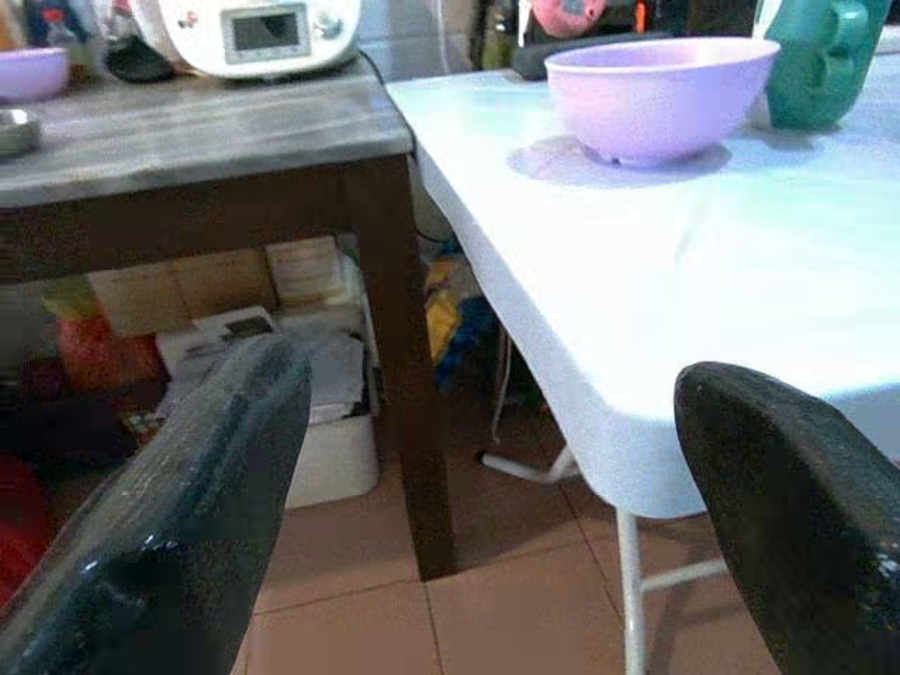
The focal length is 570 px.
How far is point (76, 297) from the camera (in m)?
1.043
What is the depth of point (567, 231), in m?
0.306
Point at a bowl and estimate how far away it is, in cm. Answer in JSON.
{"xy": [651, 101], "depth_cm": 32.6}
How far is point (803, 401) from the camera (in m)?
0.080
